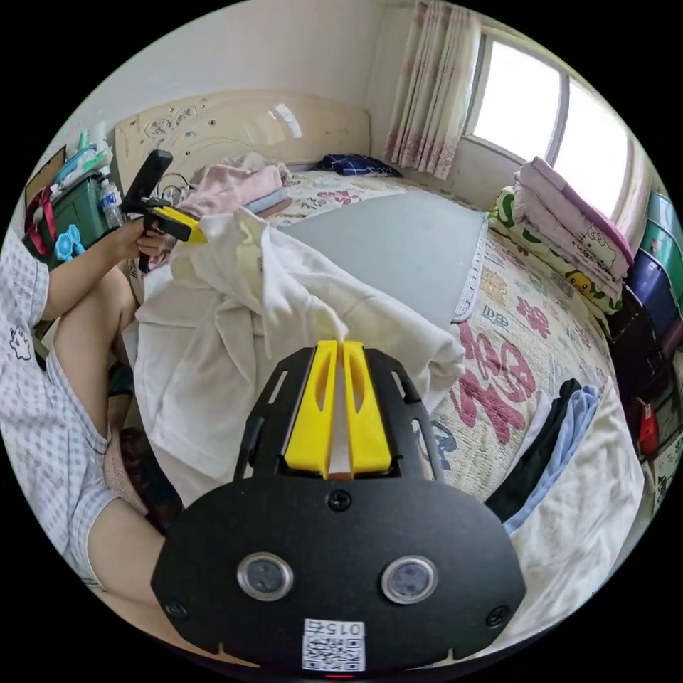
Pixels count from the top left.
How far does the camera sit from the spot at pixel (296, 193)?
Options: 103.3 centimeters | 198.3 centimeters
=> 103.3 centimeters
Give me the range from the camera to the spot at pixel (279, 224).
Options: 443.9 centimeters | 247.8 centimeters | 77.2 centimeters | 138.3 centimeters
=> 77.2 centimeters
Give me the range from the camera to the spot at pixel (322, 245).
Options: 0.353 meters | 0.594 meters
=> 0.594 meters
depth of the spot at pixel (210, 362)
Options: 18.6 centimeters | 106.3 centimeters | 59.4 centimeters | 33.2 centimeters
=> 33.2 centimeters
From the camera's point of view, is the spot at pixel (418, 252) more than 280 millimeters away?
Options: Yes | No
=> Yes
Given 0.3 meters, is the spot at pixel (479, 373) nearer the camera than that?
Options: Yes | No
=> No
